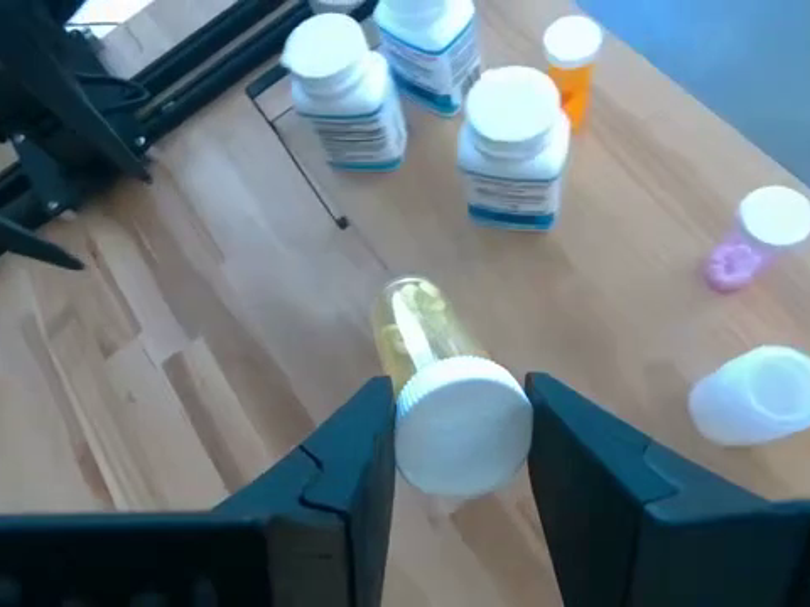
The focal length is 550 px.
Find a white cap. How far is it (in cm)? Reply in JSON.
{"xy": [461, 403], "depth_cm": 9.6}
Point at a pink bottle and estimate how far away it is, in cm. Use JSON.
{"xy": [777, 213], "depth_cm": 21.6}
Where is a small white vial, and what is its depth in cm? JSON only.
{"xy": [427, 26], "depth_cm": 27.3}
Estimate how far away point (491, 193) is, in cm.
26.5
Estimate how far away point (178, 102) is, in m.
0.560
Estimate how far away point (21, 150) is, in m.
0.563
